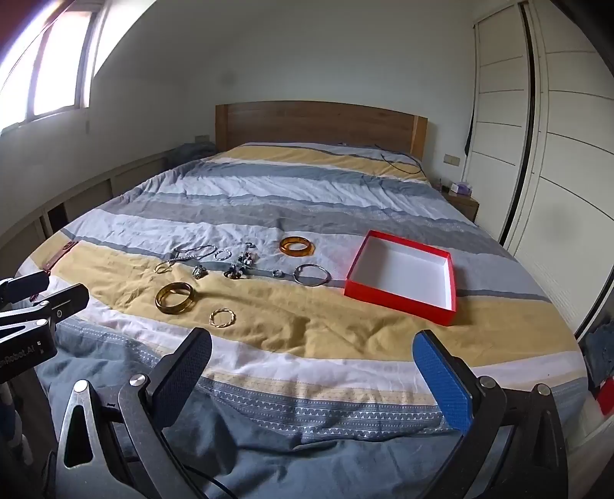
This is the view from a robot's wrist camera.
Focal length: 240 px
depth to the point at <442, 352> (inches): 3.2
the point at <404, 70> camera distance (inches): 55.7
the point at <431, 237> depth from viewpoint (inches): 24.8
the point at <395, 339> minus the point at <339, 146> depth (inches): -51.2
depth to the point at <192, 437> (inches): 7.2
